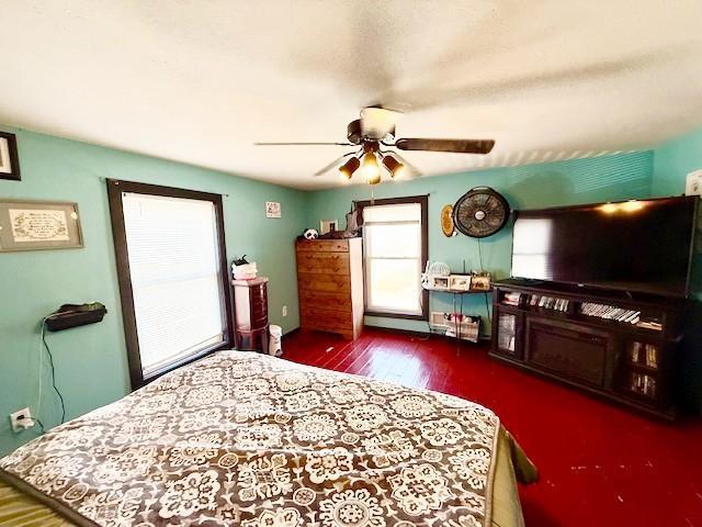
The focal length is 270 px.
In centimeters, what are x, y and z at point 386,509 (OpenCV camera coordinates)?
(11, 77, 85)

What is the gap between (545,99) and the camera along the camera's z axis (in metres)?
1.54

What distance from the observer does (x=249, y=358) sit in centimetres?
194

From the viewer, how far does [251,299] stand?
3006mm

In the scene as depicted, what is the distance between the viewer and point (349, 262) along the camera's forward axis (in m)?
3.57

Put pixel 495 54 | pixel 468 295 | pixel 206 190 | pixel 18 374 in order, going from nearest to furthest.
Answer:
1. pixel 495 54
2. pixel 18 374
3. pixel 206 190
4. pixel 468 295

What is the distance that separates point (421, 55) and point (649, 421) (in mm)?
2974

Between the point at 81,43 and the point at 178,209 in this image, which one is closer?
the point at 81,43

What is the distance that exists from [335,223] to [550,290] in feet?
9.20

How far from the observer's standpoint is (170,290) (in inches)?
102

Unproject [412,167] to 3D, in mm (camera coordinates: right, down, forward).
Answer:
(669, -1036, 2914)

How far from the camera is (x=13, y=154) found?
1.68 m

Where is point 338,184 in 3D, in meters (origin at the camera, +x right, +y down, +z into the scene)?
(-0.18, -1.12, 3.86)

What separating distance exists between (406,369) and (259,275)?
212 cm

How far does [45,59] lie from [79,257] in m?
1.40

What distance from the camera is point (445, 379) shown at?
2.70 metres

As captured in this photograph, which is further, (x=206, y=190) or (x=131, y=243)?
(x=206, y=190)

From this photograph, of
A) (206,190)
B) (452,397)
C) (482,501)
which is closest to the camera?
(482,501)

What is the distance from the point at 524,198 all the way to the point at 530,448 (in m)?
2.49

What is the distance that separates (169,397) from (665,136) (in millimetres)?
4010

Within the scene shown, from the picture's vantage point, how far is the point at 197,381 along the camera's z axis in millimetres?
1657

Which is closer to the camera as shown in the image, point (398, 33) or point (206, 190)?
point (398, 33)

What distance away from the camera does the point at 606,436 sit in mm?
1898
